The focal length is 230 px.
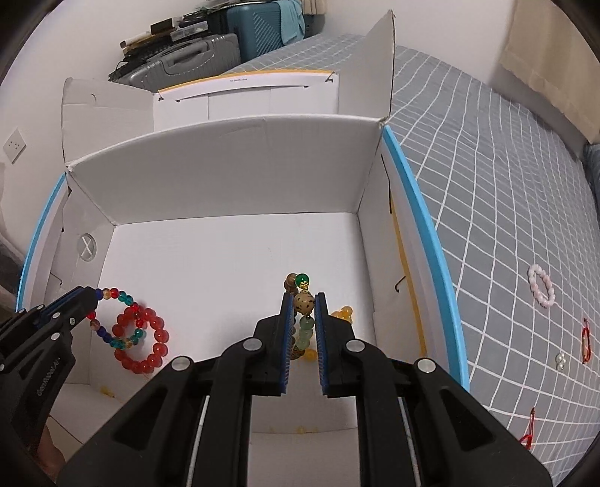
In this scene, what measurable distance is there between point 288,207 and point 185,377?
0.21m

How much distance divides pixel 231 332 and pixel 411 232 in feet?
0.55

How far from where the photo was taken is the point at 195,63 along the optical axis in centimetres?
50.9

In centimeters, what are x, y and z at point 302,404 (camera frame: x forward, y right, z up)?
(16.1, -0.3, -13.5)

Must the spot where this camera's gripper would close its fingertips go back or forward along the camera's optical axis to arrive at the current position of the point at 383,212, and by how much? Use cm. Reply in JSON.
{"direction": "forward", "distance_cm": 4.3}

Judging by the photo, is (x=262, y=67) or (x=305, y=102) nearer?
(x=305, y=102)

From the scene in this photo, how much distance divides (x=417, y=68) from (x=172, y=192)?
885 millimetres

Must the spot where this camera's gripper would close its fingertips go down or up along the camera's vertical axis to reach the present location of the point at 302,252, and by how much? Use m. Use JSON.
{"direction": "up", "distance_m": 0.028}

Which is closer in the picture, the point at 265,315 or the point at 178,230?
the point at 265,315

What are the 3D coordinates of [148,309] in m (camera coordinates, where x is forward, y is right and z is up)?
(0.187, -0.160, -0.066)

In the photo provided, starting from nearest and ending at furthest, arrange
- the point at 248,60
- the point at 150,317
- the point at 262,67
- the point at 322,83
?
the point at 150,317
the point at 322,83
the point at 262,67
the point at 248,60

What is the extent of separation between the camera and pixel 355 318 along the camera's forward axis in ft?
0.65

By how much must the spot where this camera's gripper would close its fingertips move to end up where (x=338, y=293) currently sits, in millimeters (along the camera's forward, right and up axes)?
(82, 29, -9)

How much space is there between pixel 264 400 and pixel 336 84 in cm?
44.6

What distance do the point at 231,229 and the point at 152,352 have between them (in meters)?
0.16

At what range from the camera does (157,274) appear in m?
0.21

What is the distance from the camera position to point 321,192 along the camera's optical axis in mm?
225

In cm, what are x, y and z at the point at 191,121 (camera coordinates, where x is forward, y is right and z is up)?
(33.2, -20.4, 21.7)

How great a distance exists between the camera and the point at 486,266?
22.8 cm

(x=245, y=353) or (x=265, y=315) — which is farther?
(x=265, y=315)

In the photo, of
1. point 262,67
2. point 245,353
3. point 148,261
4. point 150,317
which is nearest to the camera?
point 245,353

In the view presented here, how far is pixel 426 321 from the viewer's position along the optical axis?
0.350 feet

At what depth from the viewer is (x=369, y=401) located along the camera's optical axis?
4.9cm

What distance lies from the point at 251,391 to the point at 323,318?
1.70 inches

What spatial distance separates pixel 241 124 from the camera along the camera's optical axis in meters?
0.15

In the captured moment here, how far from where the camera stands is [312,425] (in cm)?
15.1

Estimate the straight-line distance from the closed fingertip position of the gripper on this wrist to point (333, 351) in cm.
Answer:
5.6
